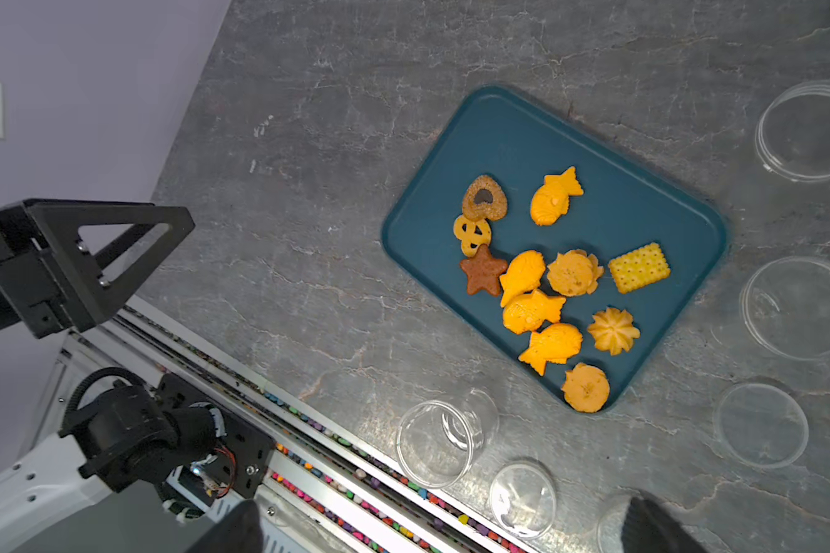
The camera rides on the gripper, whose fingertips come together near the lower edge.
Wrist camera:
Prompt: Verify: TCP axis passes within 5 cm of the blue tray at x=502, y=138.
1) Yes
2) No
Response: 2

Prompt: Along the tool's pointing axis, how far past the tip is the blue tray?
1) 12.2 cm
2) 43.7 cm
3) 28.5 cm
4) 18.6 cm
Response: 2

